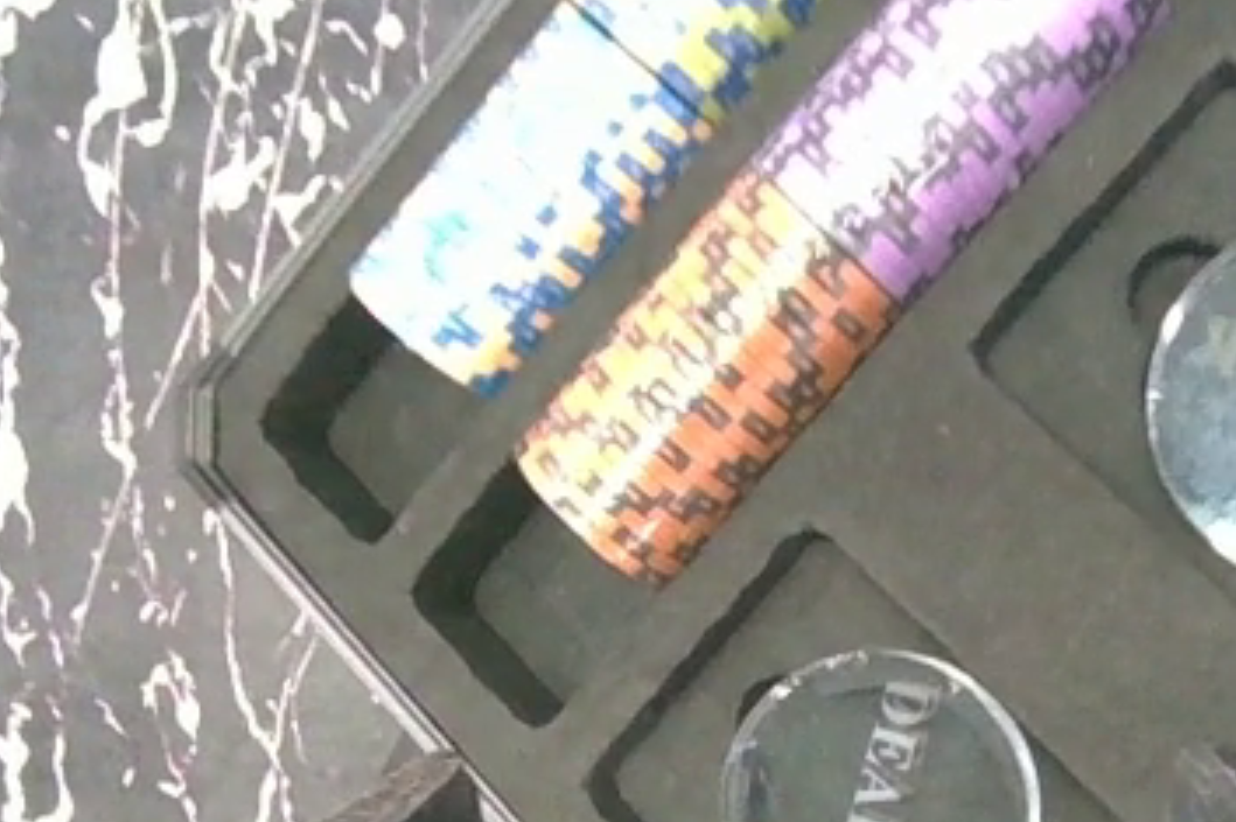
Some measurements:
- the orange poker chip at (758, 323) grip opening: 36 mm.
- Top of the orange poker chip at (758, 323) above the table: 71 mm.
